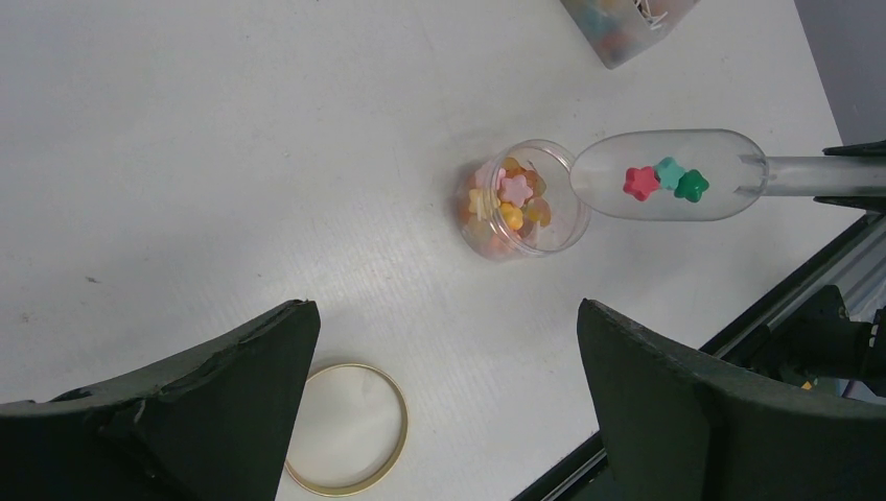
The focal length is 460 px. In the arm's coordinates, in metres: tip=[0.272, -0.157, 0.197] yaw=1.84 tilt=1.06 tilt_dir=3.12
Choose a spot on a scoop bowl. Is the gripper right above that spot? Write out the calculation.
Scoop bowl: at (669, 175)
Going straight down, the gripper lands at: (330, 308)
Gap right in the picture ≈ 0.172 m
Gap up in the picture ≈ 0.081 m
Picture right, in the arm's axes = (cos(yaw), sin(yaw)) = (cos(1.84), sin(1.84)) = (-0.266, 0.964)
Picture up, in the arm's axes = (-sin(yaw), cos(yaw)) = (-0.964, -0.266)
Move = gap right × picture right + gap up × picture up = 0.172 × (-0.266, 0.964) + 0.081 × (-0.964, -0.266) = (-0.124, 0.144) m
New position = tip + move = (0.272, -0.157) + (-0.124, 0.144) = (0.148, -0.013) m
Distance to move = √((-0.124)² + 0.144²) = 0.190 m
Lined up (within 0.02 m)? 0.190 ≥ 0.02, so no
